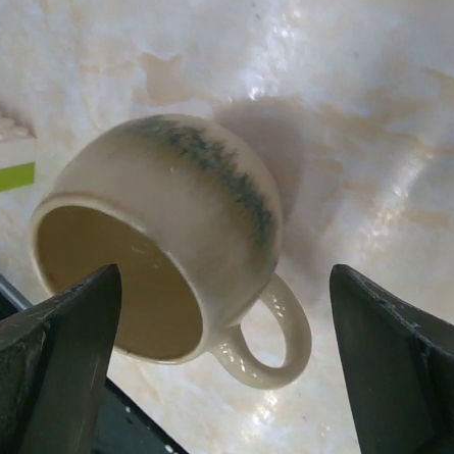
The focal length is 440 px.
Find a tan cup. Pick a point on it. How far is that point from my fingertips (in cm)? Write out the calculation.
Where the fingertips would meet: pixel (225, 273), depth ~ 14.9 cm
Tan cup: pixel (159, 206), depth ~ 14.9 cm
Ahead = object depth - fingertip depth = 14.9 - 14.9 = 0.0 cm
Right of the fingertips ~ -2.2 cm
Down from the fingertips ~ -2.2 cm
Straight-line distance = sqrt(ahead**2 + right**2 + down**2) = sqrt(0.0**2 + (-2.2)**2 + (-2.2)**2) = 3.1 cm
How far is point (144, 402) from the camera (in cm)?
34.1
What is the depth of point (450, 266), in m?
0.193
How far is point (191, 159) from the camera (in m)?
0.161
